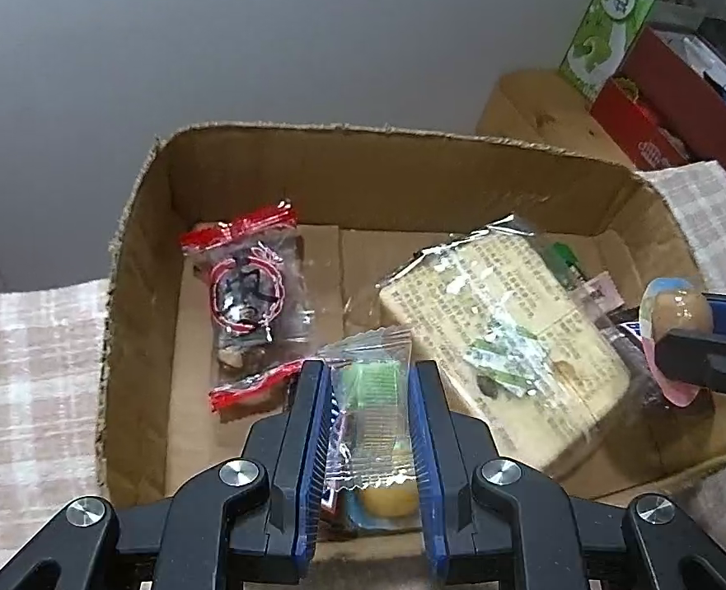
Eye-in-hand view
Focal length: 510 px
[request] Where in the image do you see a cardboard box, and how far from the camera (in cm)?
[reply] [380, 160], 23.0 cm
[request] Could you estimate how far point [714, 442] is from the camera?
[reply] 18.8 cm
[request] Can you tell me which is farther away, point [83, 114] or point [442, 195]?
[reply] point [83, 114]
